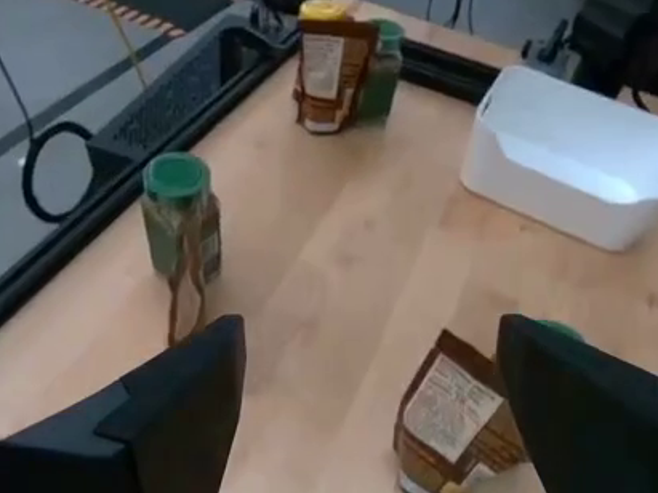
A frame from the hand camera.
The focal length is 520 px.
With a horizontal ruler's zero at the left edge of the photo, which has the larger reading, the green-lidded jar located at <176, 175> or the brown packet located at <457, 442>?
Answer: the brown packet
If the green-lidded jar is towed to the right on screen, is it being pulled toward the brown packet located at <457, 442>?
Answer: yes
